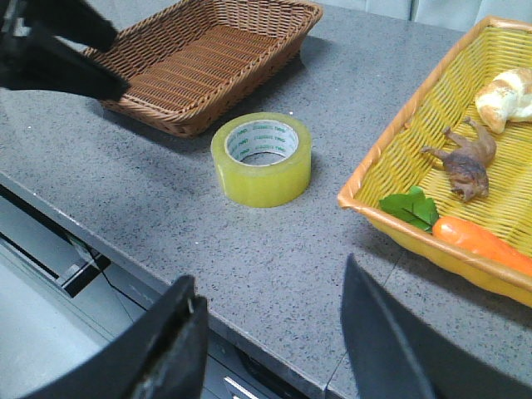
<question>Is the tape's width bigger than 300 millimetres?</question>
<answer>No</answer>
